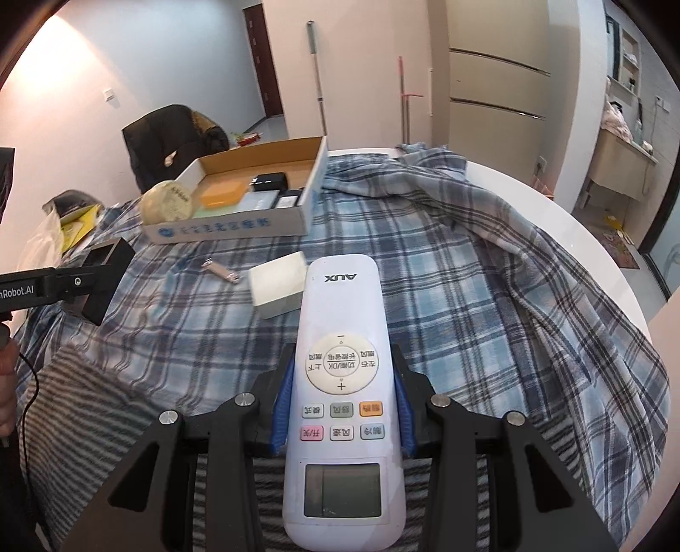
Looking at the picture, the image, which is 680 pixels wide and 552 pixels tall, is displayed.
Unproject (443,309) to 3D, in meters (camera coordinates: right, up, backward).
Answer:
(0.081, -0.020, -0.192)

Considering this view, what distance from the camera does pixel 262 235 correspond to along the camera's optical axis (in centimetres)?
27.2

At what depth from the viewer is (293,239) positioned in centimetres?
26.9

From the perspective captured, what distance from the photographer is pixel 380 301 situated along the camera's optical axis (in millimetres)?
122

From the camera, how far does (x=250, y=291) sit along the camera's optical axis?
228 millimetres

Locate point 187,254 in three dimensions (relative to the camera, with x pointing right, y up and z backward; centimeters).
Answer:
(-17.8, 3.4, -26.9)

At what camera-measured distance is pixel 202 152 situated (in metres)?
1.199

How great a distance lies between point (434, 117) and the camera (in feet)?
4.009

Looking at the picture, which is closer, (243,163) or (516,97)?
(243,163)

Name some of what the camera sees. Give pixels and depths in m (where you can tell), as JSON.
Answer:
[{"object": "AUX remote", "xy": [340, 382], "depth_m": 0.092}, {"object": "grey-and-white striped cloth", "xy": [89, 408]}]

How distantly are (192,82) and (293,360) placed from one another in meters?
3.177

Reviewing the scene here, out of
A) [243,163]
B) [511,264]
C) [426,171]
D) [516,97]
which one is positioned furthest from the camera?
[516,97]

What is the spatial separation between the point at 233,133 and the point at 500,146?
122.03 inches

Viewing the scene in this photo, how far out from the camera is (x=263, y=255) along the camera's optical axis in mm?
258

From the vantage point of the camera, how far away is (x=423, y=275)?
217 millimetres

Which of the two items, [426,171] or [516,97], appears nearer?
[426,171]

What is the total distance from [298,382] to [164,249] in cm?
30.8

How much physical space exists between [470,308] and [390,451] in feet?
0.496
